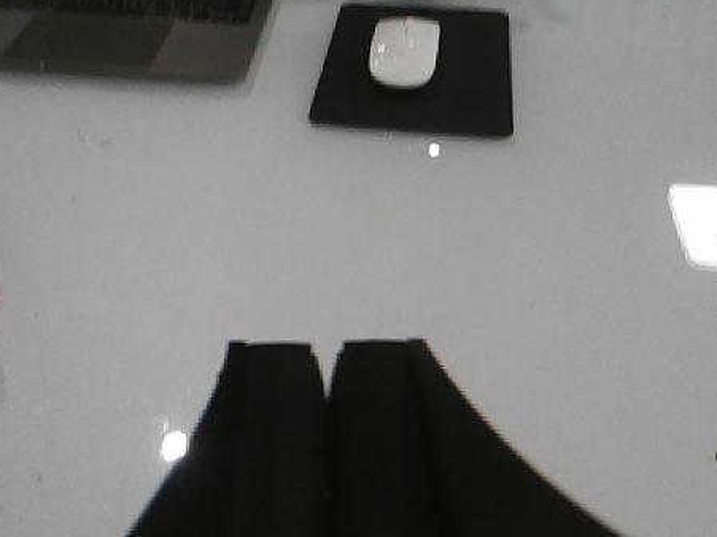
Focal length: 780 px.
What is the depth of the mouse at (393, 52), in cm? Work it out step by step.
Real size: about 5.8 cm
Edges: (369, 52), (437, 52)
Apparent size = 437 - 369 = 68 px
Depth = focal length * real size / apparent size = 780 * 5.8 / 68 = 66.5 cm
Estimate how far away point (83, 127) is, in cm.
63.6
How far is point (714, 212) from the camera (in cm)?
54.6
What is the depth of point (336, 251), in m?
0.52
